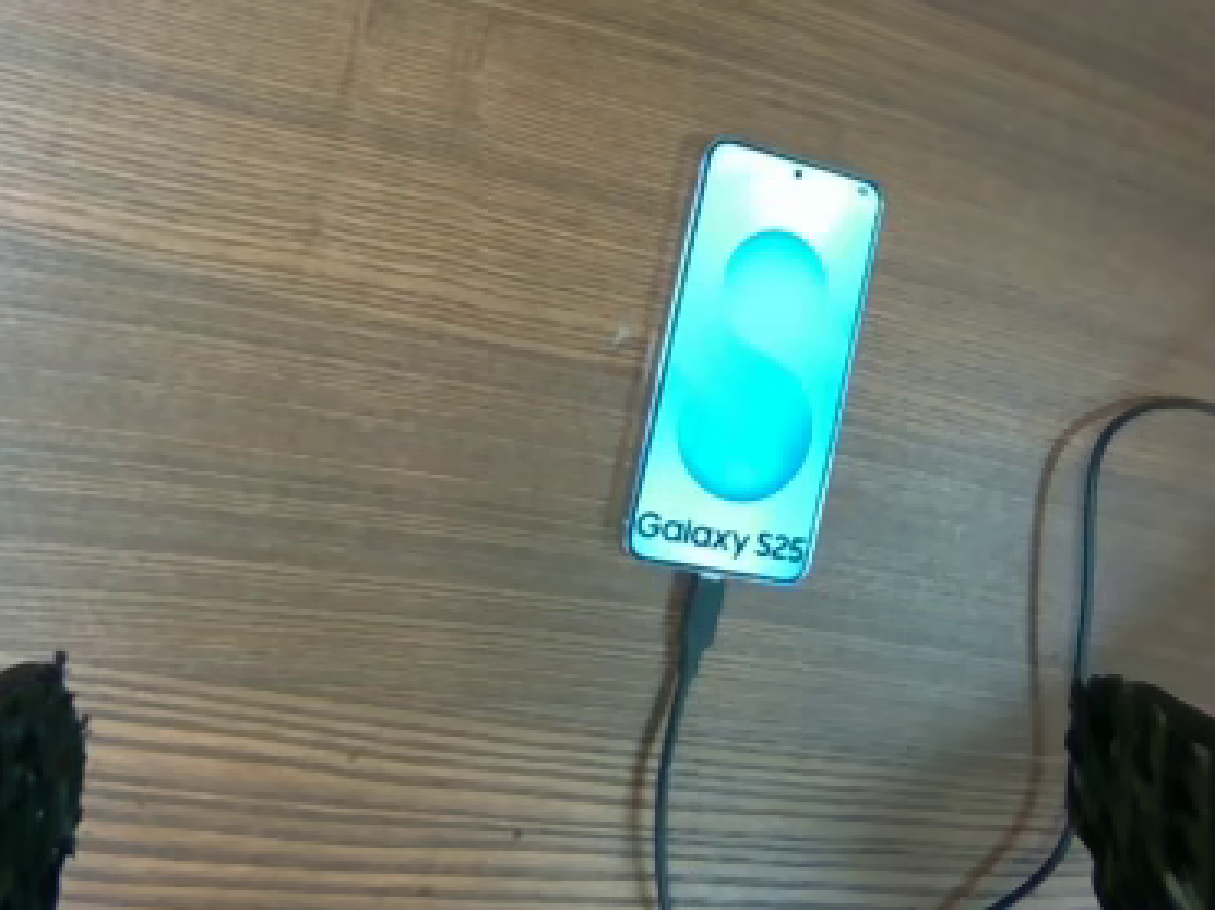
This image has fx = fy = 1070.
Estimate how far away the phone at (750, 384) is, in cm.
37.1
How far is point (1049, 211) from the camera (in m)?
0.415
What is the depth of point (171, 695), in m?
0.320
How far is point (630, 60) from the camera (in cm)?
35.9
